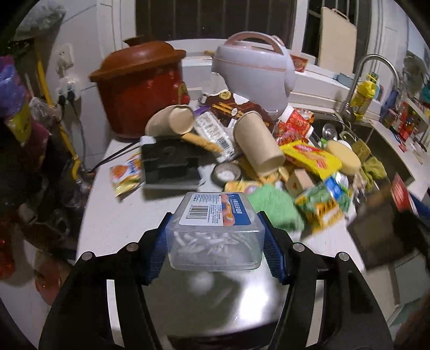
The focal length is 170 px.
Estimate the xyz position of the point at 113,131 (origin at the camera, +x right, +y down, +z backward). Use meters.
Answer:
(-0.250, -0.106, -0.339)

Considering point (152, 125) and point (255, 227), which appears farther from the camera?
point (152, 125)

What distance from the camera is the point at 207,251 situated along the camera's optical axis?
90 millimetres

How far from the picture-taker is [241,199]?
138mm

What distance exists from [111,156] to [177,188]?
19.6 centimetres

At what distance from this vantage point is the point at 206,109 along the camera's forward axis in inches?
12.41

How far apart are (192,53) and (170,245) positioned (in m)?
0.606

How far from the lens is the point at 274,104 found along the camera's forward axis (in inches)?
12.80

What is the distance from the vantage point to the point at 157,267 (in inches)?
2.86

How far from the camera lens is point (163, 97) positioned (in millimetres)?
296

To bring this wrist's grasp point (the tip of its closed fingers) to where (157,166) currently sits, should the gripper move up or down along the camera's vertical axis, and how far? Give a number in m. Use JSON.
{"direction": "up", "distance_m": 0.047}

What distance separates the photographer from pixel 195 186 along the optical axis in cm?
25.4

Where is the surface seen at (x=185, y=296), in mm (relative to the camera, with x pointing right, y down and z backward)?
(-38, 148, -160)

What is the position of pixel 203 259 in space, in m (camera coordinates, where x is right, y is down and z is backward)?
(-0.008, 0.050, -0.090)

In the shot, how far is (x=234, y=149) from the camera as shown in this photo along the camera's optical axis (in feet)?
0.976

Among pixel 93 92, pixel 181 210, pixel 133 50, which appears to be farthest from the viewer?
pixel 93 92

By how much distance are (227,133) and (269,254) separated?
26.1 centimetres

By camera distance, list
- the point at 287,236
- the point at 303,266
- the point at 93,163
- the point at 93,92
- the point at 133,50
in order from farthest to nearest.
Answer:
the point at 93,163 → the point at 93,92 → the point at 133,50 → the point at 287,236 → the point at 303,266

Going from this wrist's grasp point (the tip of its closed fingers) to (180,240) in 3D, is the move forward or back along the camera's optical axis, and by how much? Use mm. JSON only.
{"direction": "back", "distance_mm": 41}

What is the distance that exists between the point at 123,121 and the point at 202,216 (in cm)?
30.7

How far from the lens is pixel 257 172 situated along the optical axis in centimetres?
25.0

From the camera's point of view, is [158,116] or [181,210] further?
[158,116]

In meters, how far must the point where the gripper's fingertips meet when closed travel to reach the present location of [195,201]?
0.022

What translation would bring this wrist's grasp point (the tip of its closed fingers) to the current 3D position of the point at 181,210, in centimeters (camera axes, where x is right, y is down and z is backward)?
(-2.4, -0.9, 1.4)

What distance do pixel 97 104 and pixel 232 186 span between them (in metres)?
0.544

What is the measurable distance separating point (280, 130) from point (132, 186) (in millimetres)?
315
